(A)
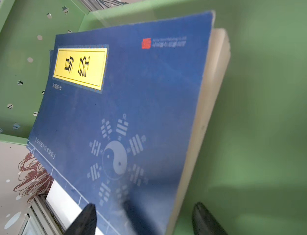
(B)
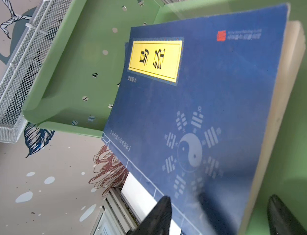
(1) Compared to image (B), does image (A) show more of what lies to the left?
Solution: no
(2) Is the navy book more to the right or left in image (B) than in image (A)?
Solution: right
